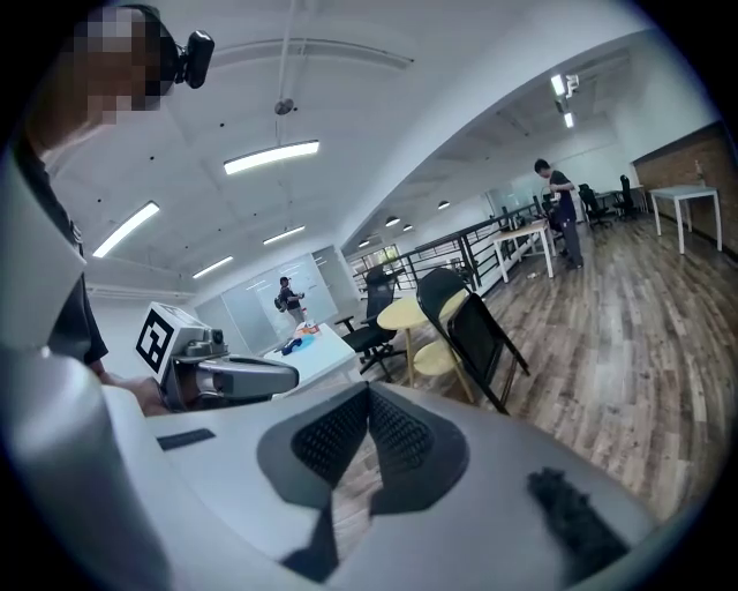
1. Tell which is farther away: the folding chair near <474, 329> or the spot at pixel <250, 157>.
[1] the folding chair near <474, 329>
[2] the spot at pixel <250, 157>
[2] the spot at pixel <250, 157>
2. Pick the farther one: the spot at pixel <511, 320> or the spot at pixel <231, 210>.
[1] the spot at pixel <231, 210>
[2] the spot at pixel <511, 320>
[1] the spot at pixel <231, 210>
3. How far does the camera sit from the spot at pixel <307, 158>?
[1] 282 centimeters
[2] 568 centimeters
[3] 1143 centimeters
[4] 140 centimeters
[1] 282 centimeters
4. What's the as-the-crow-flies distance from the folding chair near <474, 329> to the spot at pixel <307, 158>?
[1] 395 centimeters
[2] 1667 centimeters
[3] 812 centimeters
[4] 3425 centimeters
[1] 395 centimeters
5. Which is closer to the camera if you compare the spot at pixel <230, 195> and the spot at pixel <257, 398>?
[1] the spot at pixel <257, 398>
[2] the spot at pixel <230, 195>
[1] the spot at pixel <257, 398>
6. What's the distance to the spot at pixel <386, 188> from the camera position?
[1] 118 centimeters
[2] 185 centimeters
[3] 290 centimeters
[4] 75 centimeters
[3] 290 centimeters
